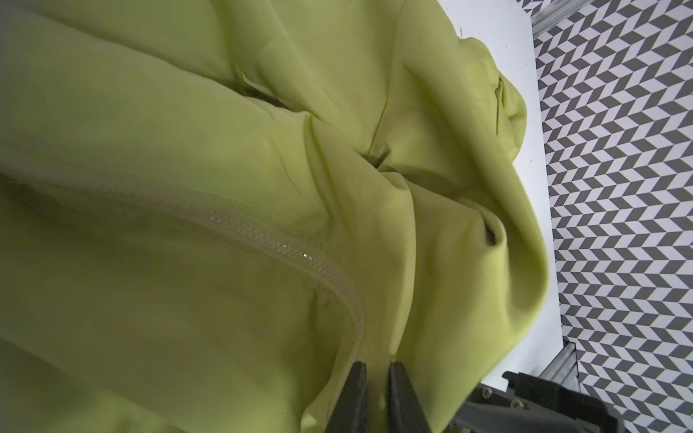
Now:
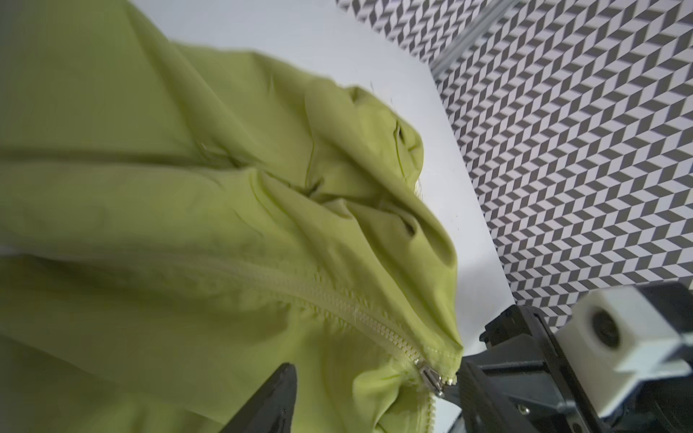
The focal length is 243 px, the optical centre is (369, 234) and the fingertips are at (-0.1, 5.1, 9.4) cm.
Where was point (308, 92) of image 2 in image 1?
[407, 9]
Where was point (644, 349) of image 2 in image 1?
out of view
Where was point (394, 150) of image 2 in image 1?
[494, 115]
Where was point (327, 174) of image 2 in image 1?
[394, 145]
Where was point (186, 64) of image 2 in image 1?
out of view
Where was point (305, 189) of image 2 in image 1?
[369, 156]
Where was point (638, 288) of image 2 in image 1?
out of view
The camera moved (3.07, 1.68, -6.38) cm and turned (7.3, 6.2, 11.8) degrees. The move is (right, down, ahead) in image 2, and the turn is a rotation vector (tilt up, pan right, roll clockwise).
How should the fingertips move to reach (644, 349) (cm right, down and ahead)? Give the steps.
Same point in image 1: out of view, so can't triangulate
Depth ≈ 11.1 cm
Right of the camera ≈ 12.6 cm
Down from the camera ≈ 4.9 cm
Offset = (right, down, depth) − fingertips = (12.6, 4.9, 11.1) − (-0.1, 5.1, 9.4) = (12.7, -0.2, 1.7) cm
Between the fingers? no
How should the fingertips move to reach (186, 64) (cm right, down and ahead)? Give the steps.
Same point in image 1: out of view, so can't triangulate
Depth ≈ 18.2 cm
Right of the camera ≈ -13.8 cm
Down from the camera ≈ -12.0 cm
Offset = (right, down, depth) − fingertips = (-13.8, -12.0, 18.2) − (-0.1, 5.1, 9.4) = (-13.7, -17.1, 8.8) cm
Between the fingers? no
